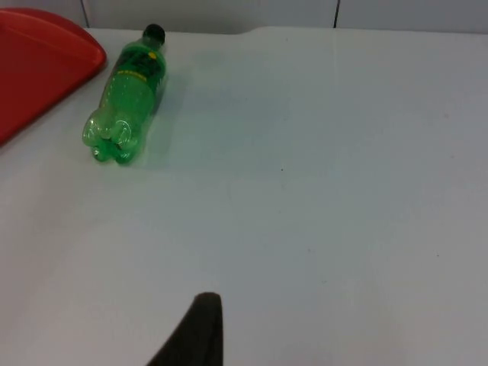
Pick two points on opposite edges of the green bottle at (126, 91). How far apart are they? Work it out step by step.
True size ≈ 5.9 cm
Edge pixels: (107, 82), (154, 105)
Size in pixels = √((154 − 107)² + (105 − 82)²) = 52 px
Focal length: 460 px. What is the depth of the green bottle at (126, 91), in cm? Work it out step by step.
Distance from the camera = focal length × true size ÷ size in pixels = 460 × 5.9 ÷ 52 = 52.2 cm
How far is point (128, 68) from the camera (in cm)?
55.6
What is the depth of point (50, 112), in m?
0.598
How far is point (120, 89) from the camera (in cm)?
53.6
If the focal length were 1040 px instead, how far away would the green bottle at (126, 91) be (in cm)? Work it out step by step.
Distance from the camera = focal length × true size ÷ size in pixels = 1040 × 5.9 ÷ 52 = 118.0 cm
